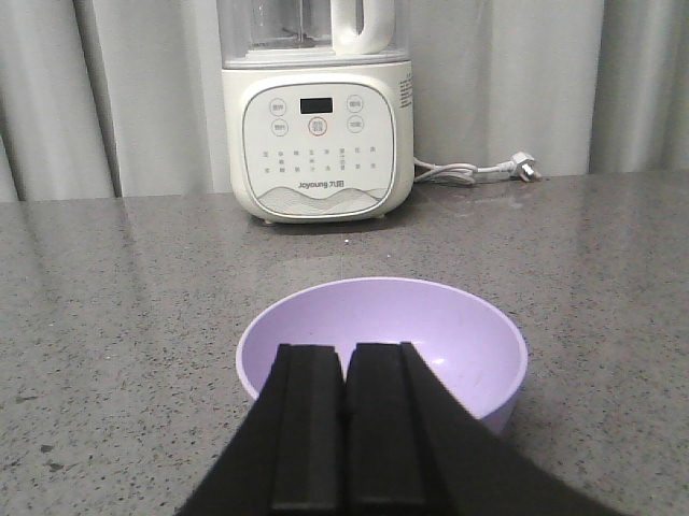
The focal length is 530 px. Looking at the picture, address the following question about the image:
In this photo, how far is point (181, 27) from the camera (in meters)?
0.676

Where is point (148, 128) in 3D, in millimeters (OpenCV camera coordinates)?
(-253, -149, 696)

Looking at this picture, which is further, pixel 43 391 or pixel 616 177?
pixel 616 177

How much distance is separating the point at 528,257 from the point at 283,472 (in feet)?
1.434

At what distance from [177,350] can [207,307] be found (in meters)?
0.060

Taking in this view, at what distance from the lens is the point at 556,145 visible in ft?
2.327

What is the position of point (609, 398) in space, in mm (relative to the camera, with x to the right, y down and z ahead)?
(146, 85, 294)

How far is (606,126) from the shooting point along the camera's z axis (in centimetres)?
72.1

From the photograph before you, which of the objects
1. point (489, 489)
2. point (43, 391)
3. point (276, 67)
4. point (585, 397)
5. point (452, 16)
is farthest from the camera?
point (452, 16)

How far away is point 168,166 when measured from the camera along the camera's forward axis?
71.7 centimetres

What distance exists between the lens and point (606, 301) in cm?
39.4

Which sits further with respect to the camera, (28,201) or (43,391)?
(28,201)

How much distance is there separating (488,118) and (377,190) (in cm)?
26.2

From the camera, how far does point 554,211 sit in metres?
0.586

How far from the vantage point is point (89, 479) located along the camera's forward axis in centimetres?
25.8

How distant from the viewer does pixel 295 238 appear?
1.793 ft

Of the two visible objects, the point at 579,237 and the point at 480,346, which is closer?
the point at 480,346

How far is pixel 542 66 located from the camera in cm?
68.1

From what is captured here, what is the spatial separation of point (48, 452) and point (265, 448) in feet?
0.837

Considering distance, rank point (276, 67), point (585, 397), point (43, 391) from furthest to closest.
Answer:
point (276, 67) → point (43, 391) → point (585, 397)

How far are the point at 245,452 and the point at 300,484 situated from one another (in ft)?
0.036

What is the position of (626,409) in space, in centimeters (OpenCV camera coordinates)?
(15.0, 8.8, 28.5)

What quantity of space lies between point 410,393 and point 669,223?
1.789 feet
